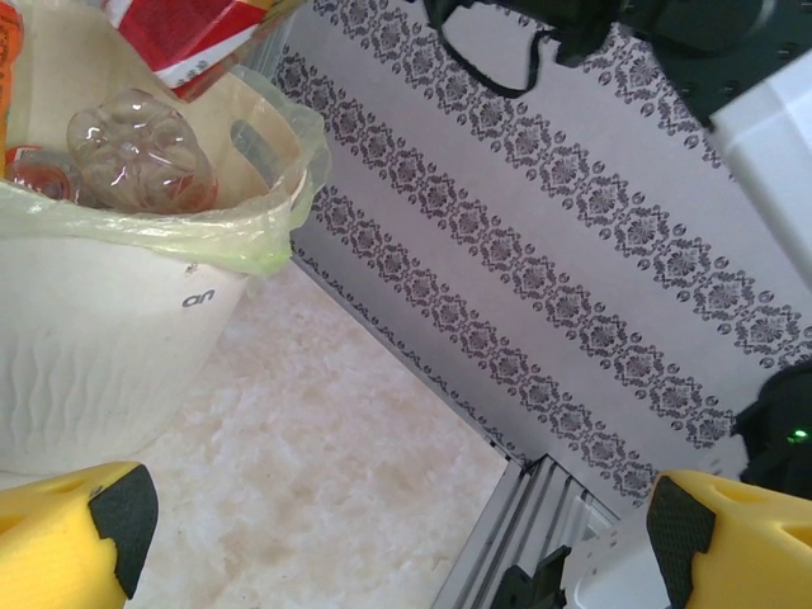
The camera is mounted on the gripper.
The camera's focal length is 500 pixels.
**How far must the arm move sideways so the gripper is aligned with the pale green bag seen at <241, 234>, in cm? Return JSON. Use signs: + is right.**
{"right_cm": -9}

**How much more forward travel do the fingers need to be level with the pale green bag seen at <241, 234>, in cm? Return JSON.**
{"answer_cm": 21}

